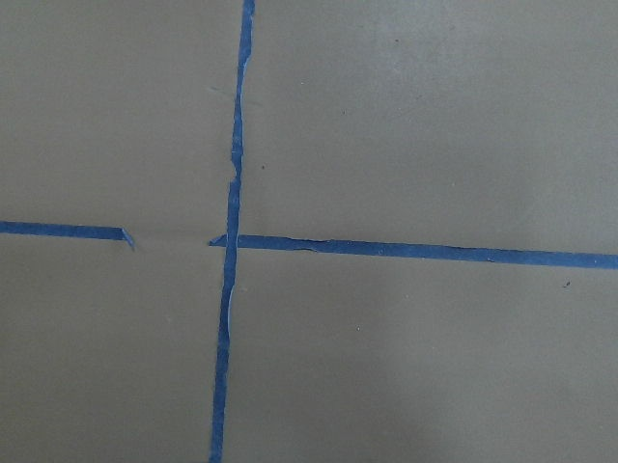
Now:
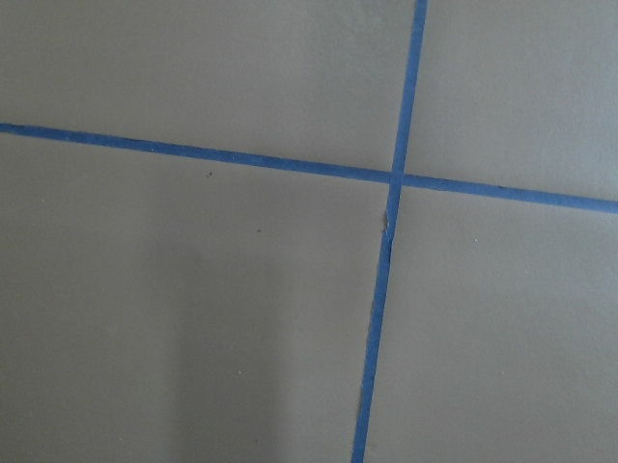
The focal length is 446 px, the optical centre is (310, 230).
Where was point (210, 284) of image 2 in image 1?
[580, 419]
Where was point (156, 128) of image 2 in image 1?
[489, 232]
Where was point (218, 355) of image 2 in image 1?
out of view
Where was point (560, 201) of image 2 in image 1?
out of view
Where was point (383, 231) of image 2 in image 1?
out of view
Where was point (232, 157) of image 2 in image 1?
[591, 260]
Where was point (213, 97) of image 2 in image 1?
[557, 188]
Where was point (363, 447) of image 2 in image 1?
out of view
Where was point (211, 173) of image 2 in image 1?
[566, 281]
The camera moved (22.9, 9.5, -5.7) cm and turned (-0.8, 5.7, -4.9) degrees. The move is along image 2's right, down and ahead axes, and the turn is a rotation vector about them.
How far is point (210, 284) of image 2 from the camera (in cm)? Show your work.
Match in image 1: (580, 419)
Lens distortion: small
Without the rotation = (580, 419) rotated by (0.8, -5.7, 4.9) degrees = (506, 422)
Parallax in x = 506 - 210 = 296 px
Pixels from centre = 506 - 310 = 196 px
Depth = (focal length · move right - pixels from centre · move ahead) / parallax = (446 · 22.9 - 196 · (-5.7)) / 296 = (10213.4 - (-1117.2)) / 296 = 11330.6 / 296 = 38.3 cm
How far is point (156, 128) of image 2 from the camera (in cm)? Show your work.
Match in image 1: (489, 232)
Lens distortion: small
Without the rotation = (489, 232) rotated by (0.8, -5.7, 4.9) degrees = (439, 239)
Parallax in x = 439 - 156 = 283 px
Pixels from centre = 439 - 310 = 129 px
Depth = (focal length · move right - pixels from centre · move ahead) / parallax = (446 · 22.9 - 129 · (-5.7)) / 283 = (10213.4 - (-735.3)) / 283 = 10948.7 / 283 = 38.7 cm
